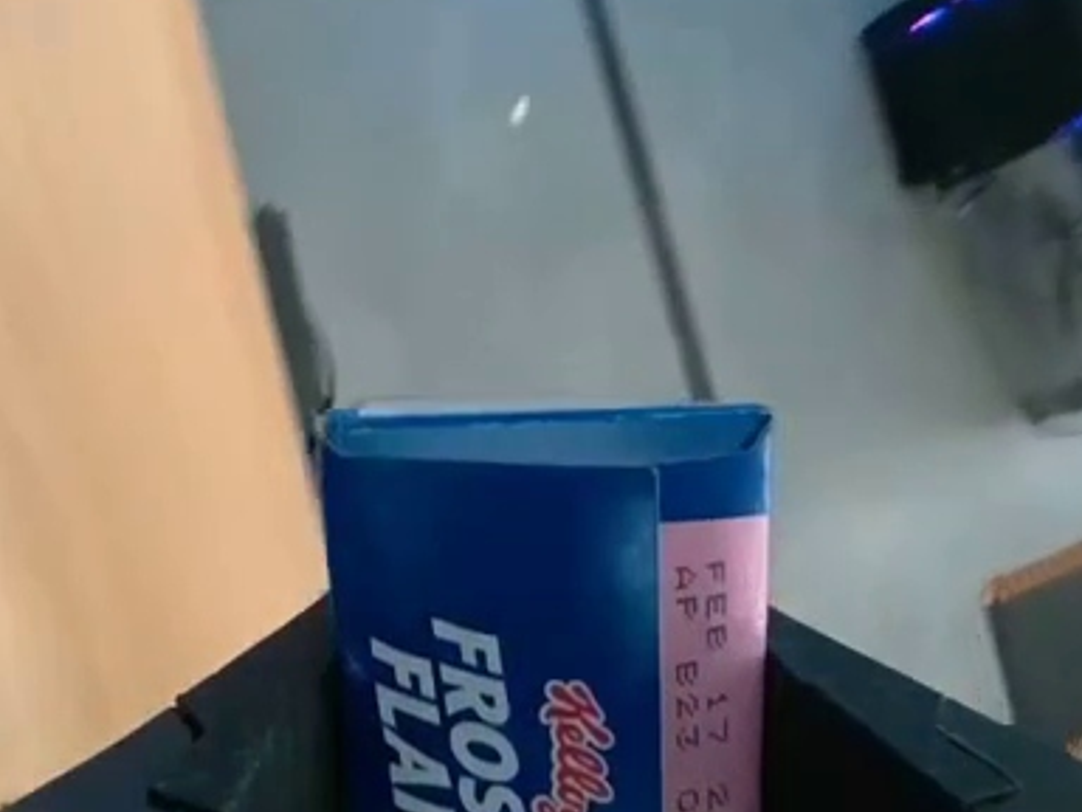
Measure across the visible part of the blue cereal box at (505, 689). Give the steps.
Real size: about 3.7 cm
Edge pixels: (345, 689), (762, 689)
Size in pixels = 762 - 345 = 417 px
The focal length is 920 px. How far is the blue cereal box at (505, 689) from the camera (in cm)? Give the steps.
Depth = focal length * real size / size in pixels = 920 * 3.7 / 417 = 8.2 cm
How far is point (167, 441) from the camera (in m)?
0.31
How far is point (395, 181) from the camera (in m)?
1.63
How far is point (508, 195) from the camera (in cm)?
175.9
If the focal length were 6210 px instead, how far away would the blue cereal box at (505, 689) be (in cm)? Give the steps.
Depth = focal length * real size / size in pixels = 6210 * 3.7 / 417 = 55.1 cm
